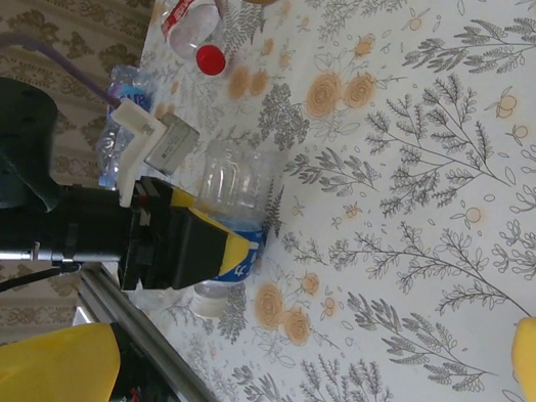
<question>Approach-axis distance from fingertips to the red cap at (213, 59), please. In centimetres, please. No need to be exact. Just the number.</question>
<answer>41</answer>
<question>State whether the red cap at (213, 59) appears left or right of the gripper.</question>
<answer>left</answer>
